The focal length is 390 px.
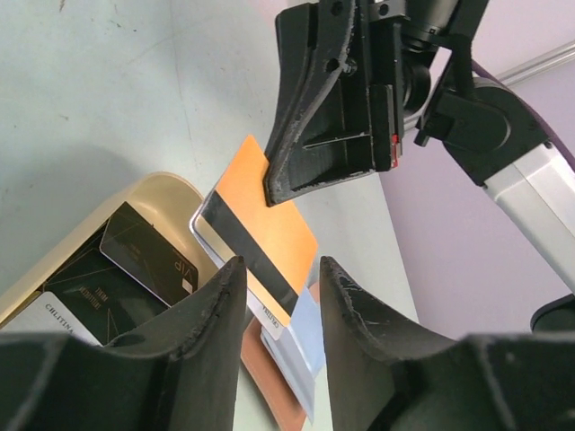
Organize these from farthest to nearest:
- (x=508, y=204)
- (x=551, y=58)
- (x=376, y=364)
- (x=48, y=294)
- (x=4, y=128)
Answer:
(x=551, y=58), (x=508, y=204), (x=4, y=128), (x=48, y=294), (x=376, y=364)

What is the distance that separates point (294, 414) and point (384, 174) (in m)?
0.785

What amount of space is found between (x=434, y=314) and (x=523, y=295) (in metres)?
0.184

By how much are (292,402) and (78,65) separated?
31.3 centimetres

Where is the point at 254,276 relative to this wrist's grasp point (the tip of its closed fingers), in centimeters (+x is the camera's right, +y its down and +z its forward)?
(-1.3, 0.9, 2.5)

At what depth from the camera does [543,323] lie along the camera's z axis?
0.384 metres

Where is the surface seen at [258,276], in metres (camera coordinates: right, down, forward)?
(-0.013, 0.028, 0.177)

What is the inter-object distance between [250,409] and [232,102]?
1.055ft

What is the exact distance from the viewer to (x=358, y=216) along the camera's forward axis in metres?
0.718

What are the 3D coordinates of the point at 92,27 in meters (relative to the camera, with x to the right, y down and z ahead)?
(-0.152, -0.147, 0.298)

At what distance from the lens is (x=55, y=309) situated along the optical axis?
0.592ft

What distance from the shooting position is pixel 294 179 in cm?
19.1

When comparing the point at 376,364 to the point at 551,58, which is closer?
the point at 376,364

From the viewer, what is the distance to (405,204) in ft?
3.174

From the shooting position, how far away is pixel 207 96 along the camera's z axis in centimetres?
40.5

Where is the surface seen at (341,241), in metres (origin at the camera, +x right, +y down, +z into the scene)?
(0.084, 0.040, 0.598)

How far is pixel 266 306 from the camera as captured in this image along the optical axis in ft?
0.595

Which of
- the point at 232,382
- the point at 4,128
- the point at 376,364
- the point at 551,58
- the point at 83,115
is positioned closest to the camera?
the point at 376,364

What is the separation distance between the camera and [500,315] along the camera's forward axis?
804 millimetres

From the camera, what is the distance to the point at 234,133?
431 mm

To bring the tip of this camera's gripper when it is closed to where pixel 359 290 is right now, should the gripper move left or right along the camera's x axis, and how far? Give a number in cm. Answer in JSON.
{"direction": "right", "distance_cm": 2.2}

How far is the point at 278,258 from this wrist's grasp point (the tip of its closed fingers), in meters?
0.042

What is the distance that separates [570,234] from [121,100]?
362mm

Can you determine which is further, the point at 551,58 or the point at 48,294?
the point at 551,58

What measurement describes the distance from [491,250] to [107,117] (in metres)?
0.818

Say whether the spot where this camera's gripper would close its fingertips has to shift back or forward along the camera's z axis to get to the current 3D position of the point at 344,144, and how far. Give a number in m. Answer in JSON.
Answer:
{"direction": "forward", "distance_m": 0.080}

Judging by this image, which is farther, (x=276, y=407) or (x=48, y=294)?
(x=276, y=407)
